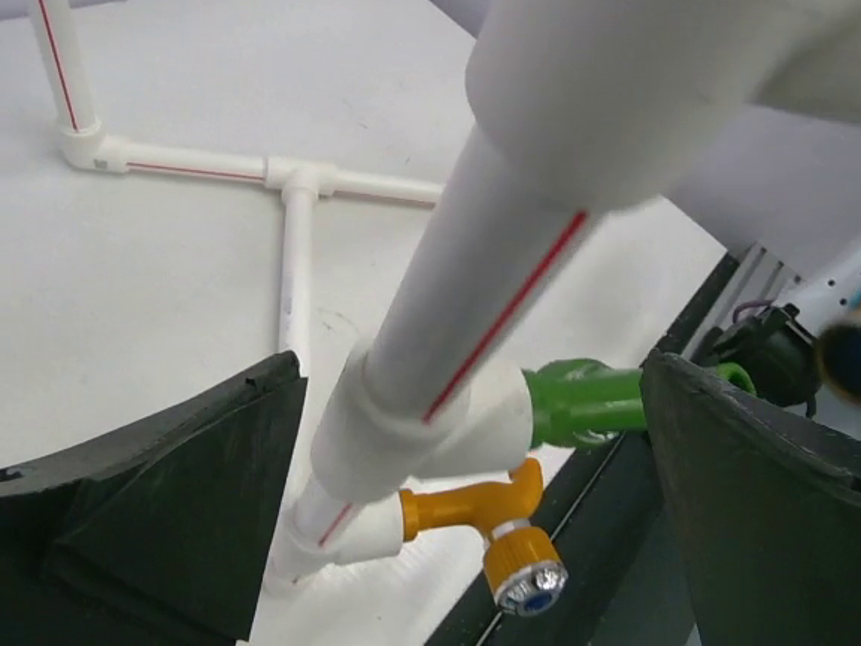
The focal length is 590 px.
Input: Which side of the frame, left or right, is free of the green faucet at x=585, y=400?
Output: left
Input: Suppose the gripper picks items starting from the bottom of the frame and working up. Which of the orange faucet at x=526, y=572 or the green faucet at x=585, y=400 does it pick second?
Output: the green faucet
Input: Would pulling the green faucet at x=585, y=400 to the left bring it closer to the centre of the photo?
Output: yes
